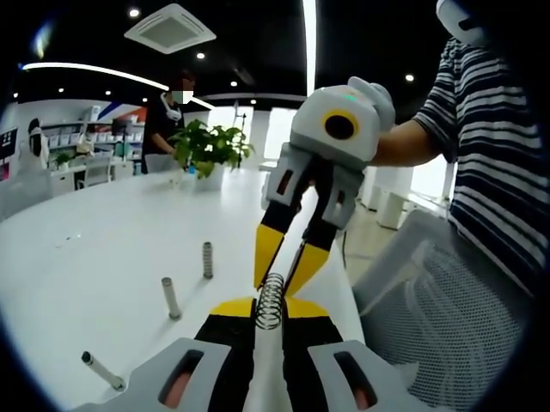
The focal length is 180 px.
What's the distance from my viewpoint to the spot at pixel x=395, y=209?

3.068 m

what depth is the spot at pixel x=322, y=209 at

0.146 m

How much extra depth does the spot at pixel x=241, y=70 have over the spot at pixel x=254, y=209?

2.425 m

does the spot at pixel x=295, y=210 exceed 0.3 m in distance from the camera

no

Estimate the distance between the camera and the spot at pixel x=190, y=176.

1.103 m

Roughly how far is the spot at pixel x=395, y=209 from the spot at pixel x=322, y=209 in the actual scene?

3.822 m

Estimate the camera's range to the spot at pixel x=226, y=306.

0.089 m

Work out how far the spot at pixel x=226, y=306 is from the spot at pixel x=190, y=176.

1.174 m

